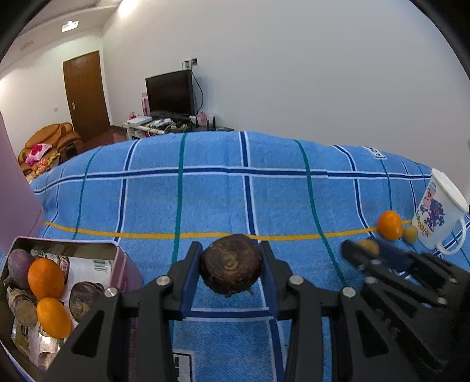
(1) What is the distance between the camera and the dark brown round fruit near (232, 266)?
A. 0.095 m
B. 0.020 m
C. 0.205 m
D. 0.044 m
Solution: A.
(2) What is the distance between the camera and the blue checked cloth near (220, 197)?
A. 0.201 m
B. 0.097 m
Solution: A.
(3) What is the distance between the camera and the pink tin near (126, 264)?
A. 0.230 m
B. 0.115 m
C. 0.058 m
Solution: B.
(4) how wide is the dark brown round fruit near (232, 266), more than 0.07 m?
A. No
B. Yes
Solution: A.
